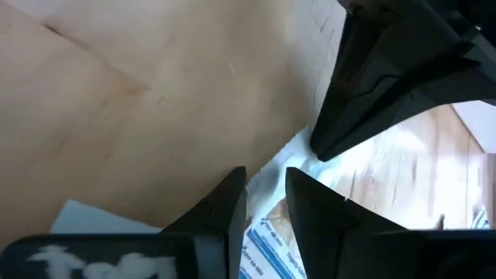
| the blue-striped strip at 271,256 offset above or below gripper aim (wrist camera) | Down: 2.7 centimetres |
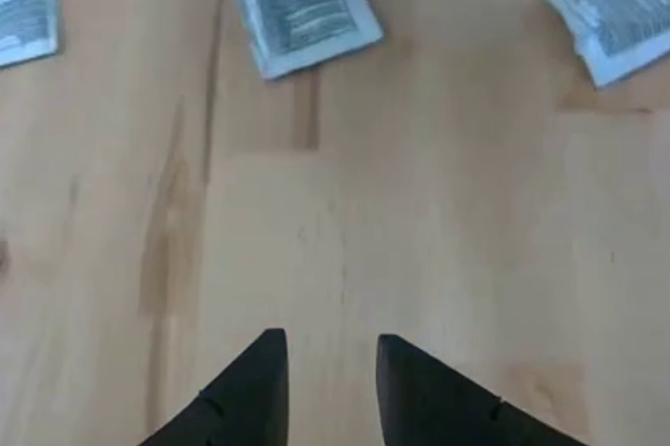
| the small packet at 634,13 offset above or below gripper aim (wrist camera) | Up: 7.6 centimetres |
